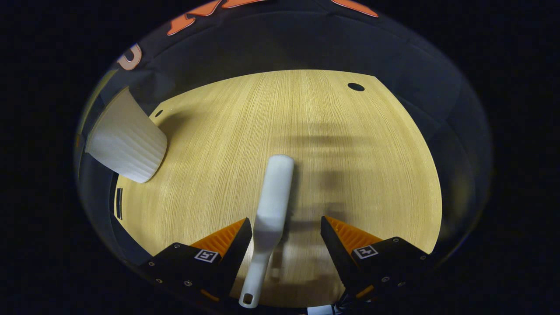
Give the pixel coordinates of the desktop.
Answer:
(306, 131)

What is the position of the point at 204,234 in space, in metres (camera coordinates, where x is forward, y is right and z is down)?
(0.192, -0.117, 0.117)

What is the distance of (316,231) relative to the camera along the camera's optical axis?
17.6 centimetres

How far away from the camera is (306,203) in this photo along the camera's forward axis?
7.74 inches

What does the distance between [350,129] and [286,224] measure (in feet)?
0.719

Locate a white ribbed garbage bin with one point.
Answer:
(127, 140)

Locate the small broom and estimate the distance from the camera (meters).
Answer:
[271,210], 0.157 meters

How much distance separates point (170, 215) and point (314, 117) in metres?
0.361

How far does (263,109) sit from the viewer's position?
285mm

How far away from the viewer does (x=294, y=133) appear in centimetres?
24.8

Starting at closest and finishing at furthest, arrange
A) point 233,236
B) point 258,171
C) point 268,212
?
1. point 233,236
2. point 268,212
3. point 258,171

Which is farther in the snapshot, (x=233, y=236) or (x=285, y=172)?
(x=285, y=172)

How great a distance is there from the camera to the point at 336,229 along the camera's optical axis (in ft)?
0.369

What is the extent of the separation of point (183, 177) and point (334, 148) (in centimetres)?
28.8

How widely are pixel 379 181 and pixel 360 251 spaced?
0.170m

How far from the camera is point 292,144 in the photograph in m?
0.239

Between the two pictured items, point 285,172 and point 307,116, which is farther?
point 307,116

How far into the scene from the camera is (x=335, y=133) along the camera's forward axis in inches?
9.35

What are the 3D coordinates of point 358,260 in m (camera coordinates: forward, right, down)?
(0.060, 0.050, 0.062)

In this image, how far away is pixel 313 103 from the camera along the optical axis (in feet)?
0.902
